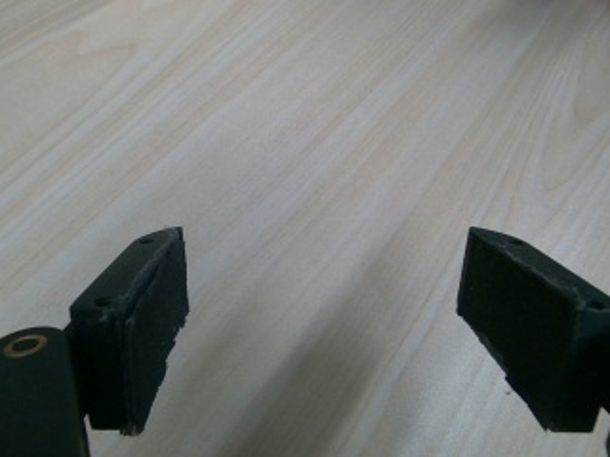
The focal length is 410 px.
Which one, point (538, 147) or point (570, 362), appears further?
point (538, 147)

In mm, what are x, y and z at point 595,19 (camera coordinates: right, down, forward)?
(148, -107, 216)

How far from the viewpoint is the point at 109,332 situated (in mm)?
63

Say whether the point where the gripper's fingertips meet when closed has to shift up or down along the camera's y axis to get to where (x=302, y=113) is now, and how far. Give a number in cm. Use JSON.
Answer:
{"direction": "up", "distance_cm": 5.2}

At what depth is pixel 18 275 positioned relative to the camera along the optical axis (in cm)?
12.3

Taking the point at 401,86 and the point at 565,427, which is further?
the point at 401,86

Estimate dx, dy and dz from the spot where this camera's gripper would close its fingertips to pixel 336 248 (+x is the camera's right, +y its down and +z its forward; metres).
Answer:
(0.005, 0.000, 0.029)

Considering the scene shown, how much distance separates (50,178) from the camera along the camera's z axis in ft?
0.453

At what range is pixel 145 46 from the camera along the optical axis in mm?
168

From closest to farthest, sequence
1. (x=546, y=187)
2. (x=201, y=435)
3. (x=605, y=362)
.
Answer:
(x=605, y=362) < (x=201, y=435) < (x=546, y=187)

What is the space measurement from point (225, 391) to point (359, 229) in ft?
0.226

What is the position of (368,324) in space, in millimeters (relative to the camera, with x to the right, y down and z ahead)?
(20, 31, 133)

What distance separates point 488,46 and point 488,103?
0.118ft

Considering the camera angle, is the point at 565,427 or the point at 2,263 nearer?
the point at 565,427

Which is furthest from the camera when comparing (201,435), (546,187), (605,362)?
(546,187)

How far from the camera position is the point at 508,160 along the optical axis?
16.9cm

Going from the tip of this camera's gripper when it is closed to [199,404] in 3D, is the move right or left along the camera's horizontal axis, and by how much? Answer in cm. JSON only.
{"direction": "left", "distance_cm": 3.6}

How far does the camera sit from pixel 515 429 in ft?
0.413

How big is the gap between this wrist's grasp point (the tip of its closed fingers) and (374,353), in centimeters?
4.0

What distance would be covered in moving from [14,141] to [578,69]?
0.797 ft

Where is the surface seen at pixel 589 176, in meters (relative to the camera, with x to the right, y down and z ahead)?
(0.115, -0.021, 0.171)

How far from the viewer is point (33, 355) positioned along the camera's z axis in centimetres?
5.9

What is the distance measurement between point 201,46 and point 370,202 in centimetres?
9.8

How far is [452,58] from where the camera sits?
0.623 ft

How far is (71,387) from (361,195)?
11.7 cm

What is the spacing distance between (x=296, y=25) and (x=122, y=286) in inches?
6.16

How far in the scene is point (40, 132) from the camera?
145 mm
